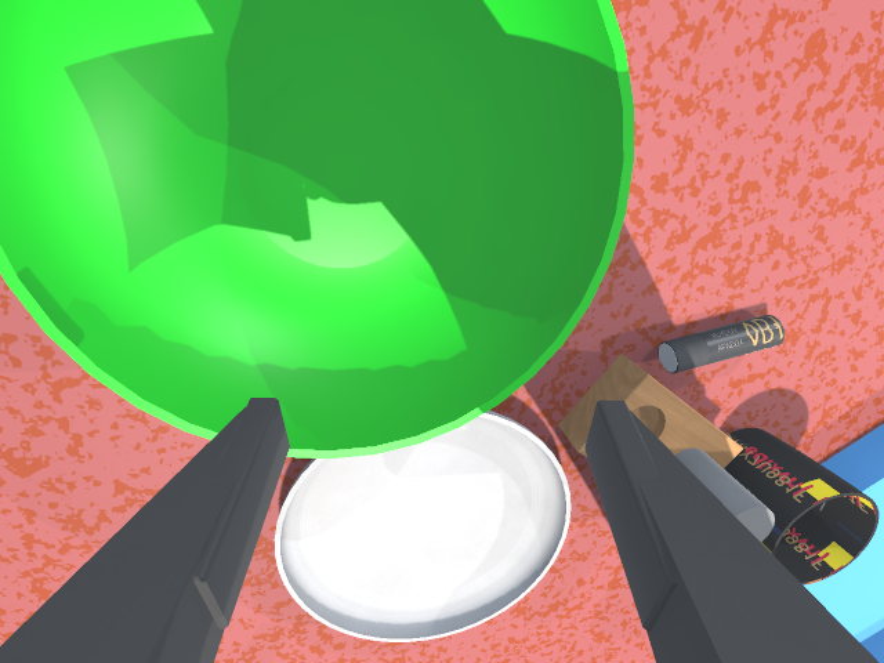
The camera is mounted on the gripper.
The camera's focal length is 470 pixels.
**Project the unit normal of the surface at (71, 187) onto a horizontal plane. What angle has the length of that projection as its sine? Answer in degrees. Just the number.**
54

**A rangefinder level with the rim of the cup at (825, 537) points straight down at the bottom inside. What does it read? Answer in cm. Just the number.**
4

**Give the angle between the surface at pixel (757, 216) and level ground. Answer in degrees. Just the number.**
0

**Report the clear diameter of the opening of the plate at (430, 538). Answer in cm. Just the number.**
13

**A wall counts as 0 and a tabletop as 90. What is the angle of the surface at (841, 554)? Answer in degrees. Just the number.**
1

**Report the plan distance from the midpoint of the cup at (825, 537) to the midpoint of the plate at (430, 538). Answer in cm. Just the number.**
16

